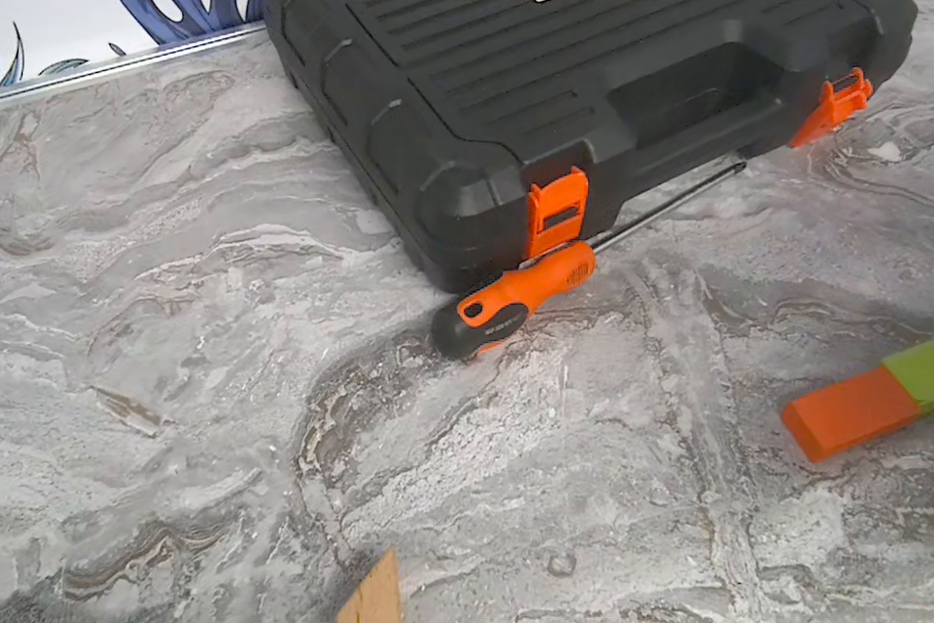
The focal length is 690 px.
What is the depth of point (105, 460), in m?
0.364
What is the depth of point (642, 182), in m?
0.410
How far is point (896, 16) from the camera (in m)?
0.439
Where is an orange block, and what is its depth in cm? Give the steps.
Location: (853, 411)
Endpoints: (793, 436), (904, 390)
Size in the image = sqrt((904 - 793)^2 + (436 - 390)^2) = 120 px
True size ≈ 6.4 cm
Distance = focal length * true size / size in the image = 690 * 6.4 / 120 = 36.8 cm
